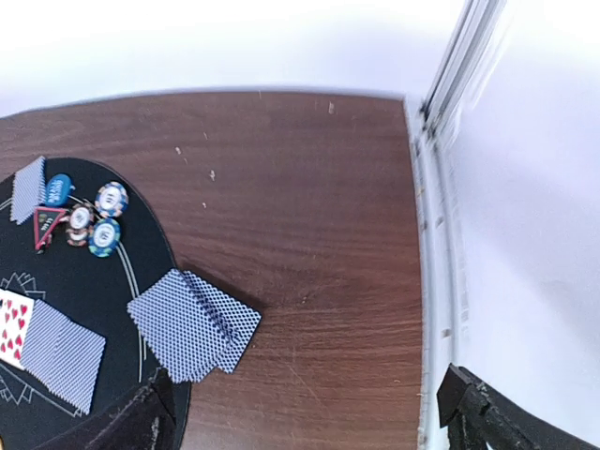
Estimate how far from the lens pixel (377, 211) is. In cm, please. Tell me briefly. Answer: About 31 cm from the camera.
Is pixel (277, 67) further away from the camera than pixel (141, 307)? Answer: Yes
Pixel (502, 73) is how far from the camera, in cm? Tell me briefly. Answer: 24 cm, roughly.
dist pixel (377, 211) to pixel (502, 73), in cm? Answer in a sentence. Answer: It comes to 19 cm.
Estimate the camera's range to pixel (342, 19). In cm, please. Tell me briefly. Answer: 29 cm.
